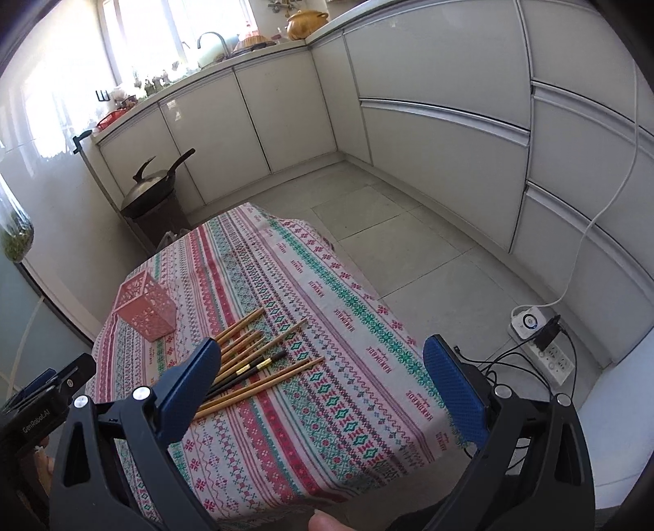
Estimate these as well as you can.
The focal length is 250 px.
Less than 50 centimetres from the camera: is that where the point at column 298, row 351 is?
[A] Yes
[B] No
A
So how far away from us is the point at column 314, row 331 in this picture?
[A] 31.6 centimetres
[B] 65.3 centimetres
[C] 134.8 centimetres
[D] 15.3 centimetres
A
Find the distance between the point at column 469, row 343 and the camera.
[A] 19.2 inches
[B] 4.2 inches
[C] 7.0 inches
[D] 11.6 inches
A
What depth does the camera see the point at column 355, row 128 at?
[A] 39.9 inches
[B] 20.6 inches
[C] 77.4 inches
A
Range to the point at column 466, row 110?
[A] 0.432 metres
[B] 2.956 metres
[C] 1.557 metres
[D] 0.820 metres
A
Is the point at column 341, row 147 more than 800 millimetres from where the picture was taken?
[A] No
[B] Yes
B
